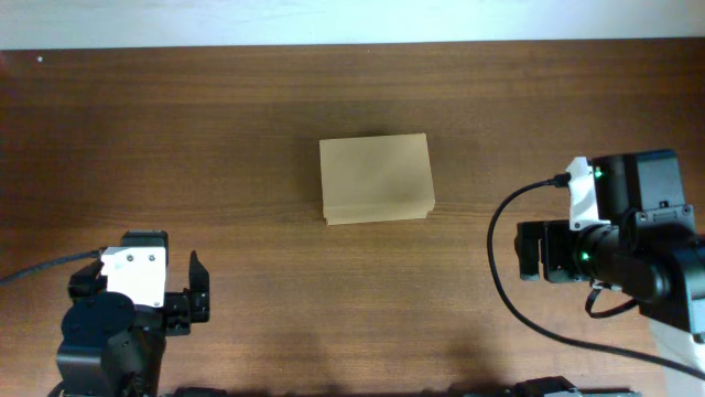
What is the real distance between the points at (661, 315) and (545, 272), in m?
0.16
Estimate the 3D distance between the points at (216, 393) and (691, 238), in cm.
60.1
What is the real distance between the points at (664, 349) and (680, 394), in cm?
3.5
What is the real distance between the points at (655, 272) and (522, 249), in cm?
19.2
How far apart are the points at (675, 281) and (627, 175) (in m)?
0.11
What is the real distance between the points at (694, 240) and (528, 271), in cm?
20.7
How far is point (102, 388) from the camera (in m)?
0.41
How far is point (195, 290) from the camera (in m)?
0.57
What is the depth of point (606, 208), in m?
0.45
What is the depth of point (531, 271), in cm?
56.4
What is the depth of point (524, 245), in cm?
55.7
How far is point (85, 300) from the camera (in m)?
0.43
